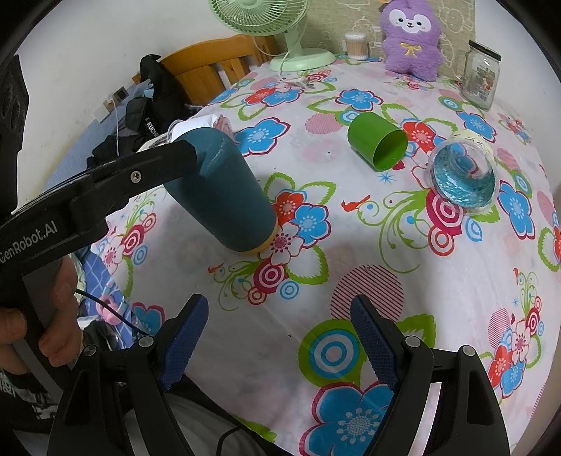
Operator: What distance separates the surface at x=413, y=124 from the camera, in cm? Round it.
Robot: 23cm from the camera.
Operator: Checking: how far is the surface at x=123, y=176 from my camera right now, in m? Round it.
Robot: It's about 0.07m away.
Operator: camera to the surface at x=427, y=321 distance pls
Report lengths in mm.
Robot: I'd estimate 135mm.
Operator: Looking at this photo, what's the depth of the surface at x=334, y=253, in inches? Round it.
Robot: Maybe 7in.
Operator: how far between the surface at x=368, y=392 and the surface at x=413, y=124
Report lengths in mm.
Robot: It's about 325mm.
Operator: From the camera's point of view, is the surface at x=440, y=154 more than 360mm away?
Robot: no
